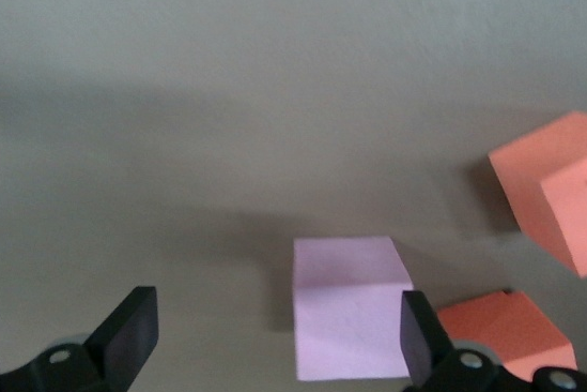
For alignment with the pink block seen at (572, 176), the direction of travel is right.
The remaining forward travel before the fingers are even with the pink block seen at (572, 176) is 0.044m.
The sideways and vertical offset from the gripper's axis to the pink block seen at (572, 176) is 0.142m right and 0.048m up.
